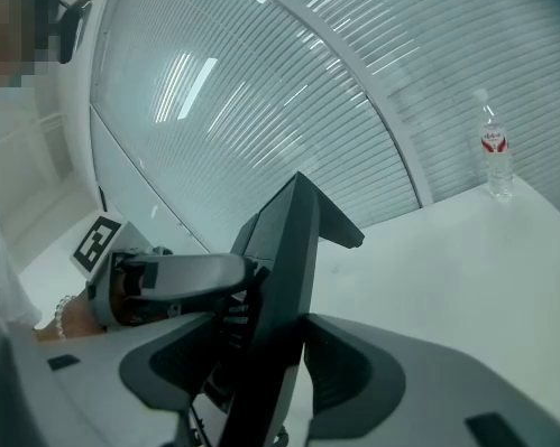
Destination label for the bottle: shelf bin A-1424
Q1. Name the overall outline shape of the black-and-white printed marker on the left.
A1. Square

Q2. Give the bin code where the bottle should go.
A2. A-1424

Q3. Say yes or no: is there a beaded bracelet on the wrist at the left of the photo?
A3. Yes, there is.

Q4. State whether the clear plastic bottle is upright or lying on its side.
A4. The clear plastic bottle is standing upright.

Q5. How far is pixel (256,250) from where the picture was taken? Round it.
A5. around 13 cm

